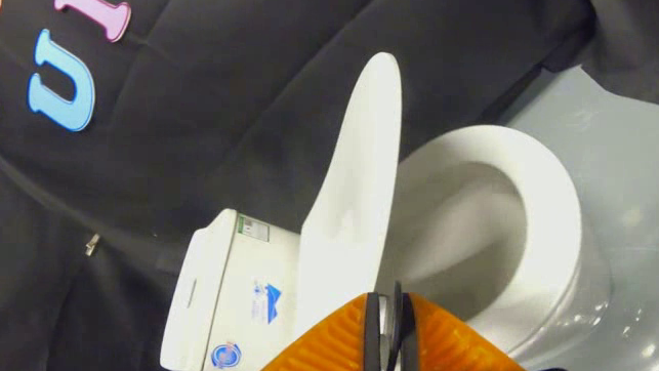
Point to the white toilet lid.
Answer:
[357, 194]

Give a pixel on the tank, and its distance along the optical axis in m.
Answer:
[223,296], 0.502 m

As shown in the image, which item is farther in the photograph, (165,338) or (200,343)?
(165,338)

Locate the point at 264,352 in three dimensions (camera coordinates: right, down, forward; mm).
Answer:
(-117, 311, 466)

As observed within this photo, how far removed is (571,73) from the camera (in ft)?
2.478

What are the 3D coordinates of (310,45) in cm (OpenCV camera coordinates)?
(-5.8, -38.1, 72.8)

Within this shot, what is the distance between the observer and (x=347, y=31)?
697 mm

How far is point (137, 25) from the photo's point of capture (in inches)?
25.87

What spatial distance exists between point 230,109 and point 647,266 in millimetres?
1070

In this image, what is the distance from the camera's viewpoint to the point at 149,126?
90.1 cm

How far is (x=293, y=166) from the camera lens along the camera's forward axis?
102.1cm

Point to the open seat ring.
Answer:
(541,213)

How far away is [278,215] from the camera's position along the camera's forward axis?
3.917 feet

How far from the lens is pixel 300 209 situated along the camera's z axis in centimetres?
116.8

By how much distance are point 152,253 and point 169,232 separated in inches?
10.01

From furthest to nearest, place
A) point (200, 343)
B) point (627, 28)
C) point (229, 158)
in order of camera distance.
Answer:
1. point (229, 158)
2. point (627, 28)
3. point (200, 343)

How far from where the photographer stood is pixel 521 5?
60.6cm

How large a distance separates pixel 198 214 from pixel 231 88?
61.5 centimetres

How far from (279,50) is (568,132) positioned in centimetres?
78.8

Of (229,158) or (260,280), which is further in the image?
(229,158)
